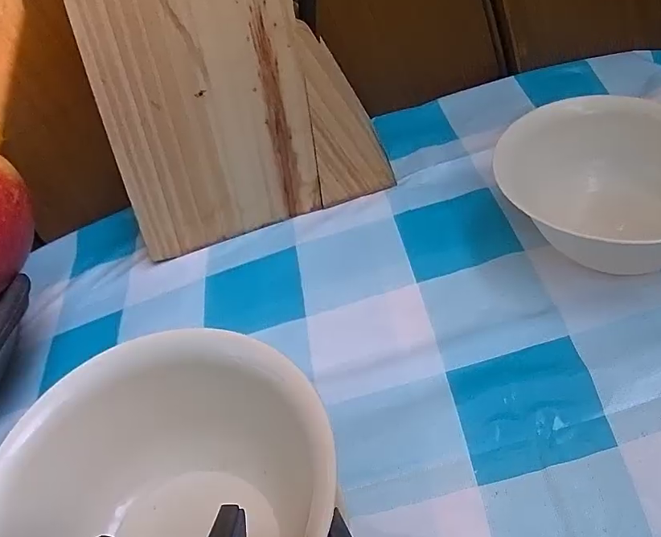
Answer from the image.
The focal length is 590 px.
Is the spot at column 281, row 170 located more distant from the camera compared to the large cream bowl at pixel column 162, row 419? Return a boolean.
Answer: true
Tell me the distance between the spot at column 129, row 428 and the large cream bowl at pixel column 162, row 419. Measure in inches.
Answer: 0.5 inches
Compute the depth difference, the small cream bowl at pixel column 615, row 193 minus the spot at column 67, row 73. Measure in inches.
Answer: -2.9 inches
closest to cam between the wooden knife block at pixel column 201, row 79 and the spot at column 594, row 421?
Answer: the spot at column 594, row 421
